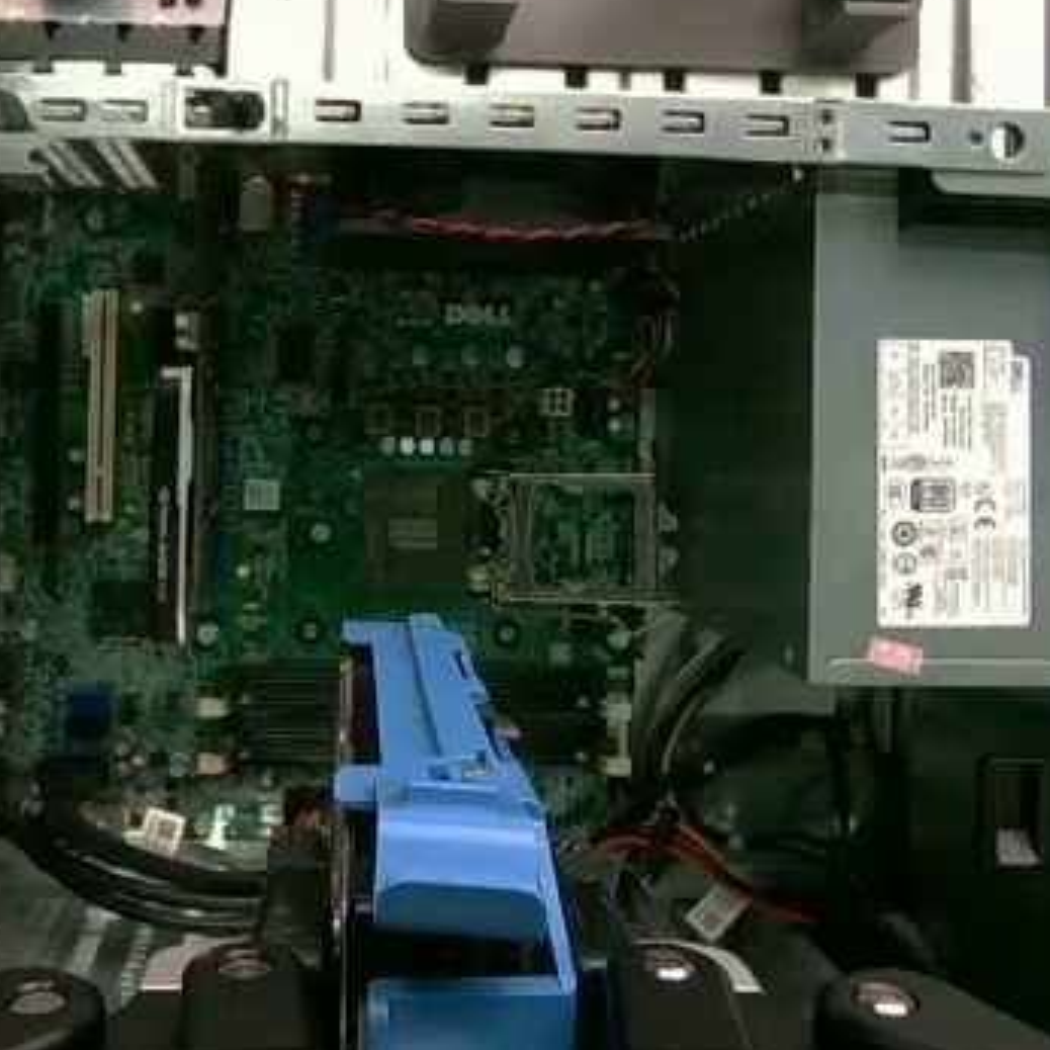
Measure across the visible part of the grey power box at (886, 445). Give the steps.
Physical size ≈ 13.5 cm
Endpoints: (882, 680), (892, 179)
Size in the image = sqrt((892 - 882)^2 + (680 - 179)^2) = 501 px
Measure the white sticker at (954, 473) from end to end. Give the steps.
Physical size ≈ 7.7 cm
Endpoints: (954, 341), (954, 626)
Size in the image = 626 - 341 = 285 px
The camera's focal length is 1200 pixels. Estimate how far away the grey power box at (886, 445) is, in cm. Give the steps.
Depth = focal length * physical size / size in the image = 1200 * 13.5 / 501 = 32.3 cm
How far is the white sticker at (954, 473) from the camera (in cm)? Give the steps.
Depth = focal length * physical size / size in the image = 1200 * 7.7 / 285 = 32.4 cm
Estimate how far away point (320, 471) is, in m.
0.46
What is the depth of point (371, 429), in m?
0.45
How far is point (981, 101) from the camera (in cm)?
48.7
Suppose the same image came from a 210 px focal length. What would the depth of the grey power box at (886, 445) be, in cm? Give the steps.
Depth = focal length * physical size / size in the image = 210 * 13.5 / 501 = 5.7 cm
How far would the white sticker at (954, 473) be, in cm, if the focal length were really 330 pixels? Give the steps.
Depth = focal length * physical size / size in the image = 330 * 7.7 / 285 = 8.9 cm
